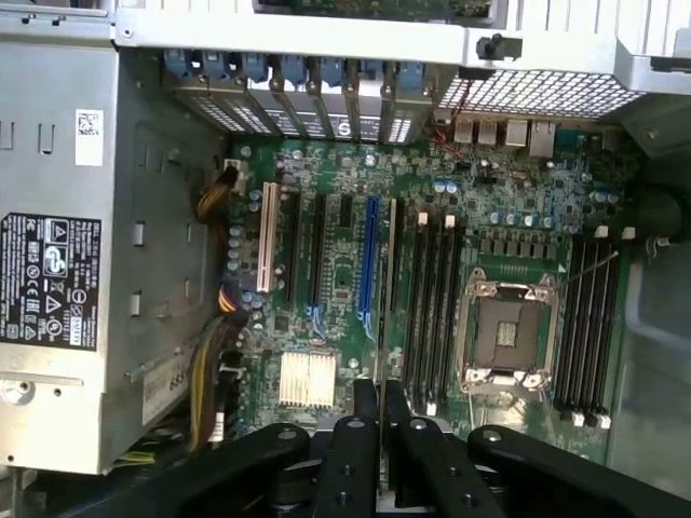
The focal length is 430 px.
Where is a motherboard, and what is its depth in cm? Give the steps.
Location: (457, 269)
Edges: (227, 262), (624, 296)
Apparent size = sqrt((624 - 227)^2 + (296 - 262)^2) = 398 px
True size ≈ 31.7 cm
Depth = focal length * true size / apparent size = 430 * 31.7 / 398 = 34.2 cm
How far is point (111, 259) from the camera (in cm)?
20.2
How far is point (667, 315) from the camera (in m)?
0.292
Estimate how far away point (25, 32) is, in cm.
19.2
